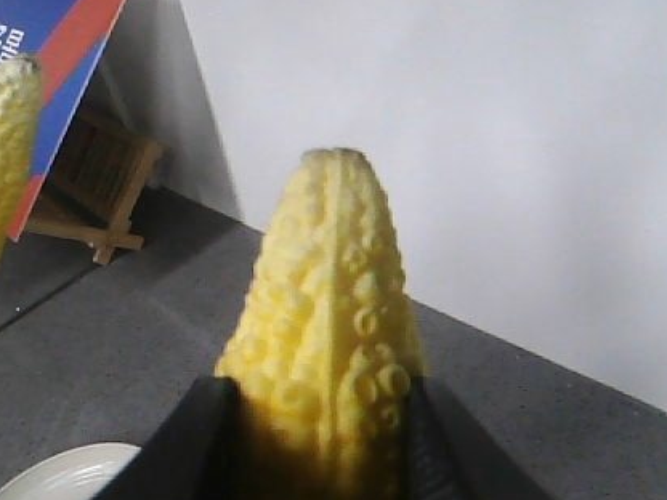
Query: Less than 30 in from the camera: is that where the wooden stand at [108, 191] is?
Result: Nope
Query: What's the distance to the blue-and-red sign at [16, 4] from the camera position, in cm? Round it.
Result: 100 cm
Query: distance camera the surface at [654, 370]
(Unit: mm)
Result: 608 mm
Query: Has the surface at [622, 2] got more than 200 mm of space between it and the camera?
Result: Yep
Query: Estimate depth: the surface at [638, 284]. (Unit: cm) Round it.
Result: 57 cm
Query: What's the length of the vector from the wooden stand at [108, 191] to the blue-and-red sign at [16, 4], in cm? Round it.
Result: 26 cm
